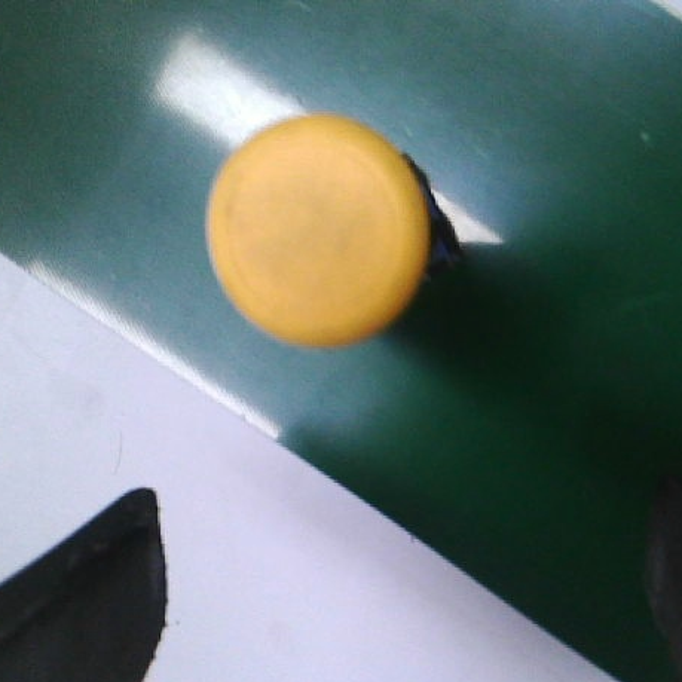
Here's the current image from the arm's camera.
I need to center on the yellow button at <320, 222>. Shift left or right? left
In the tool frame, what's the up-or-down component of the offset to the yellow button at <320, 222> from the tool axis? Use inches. up: 2.0
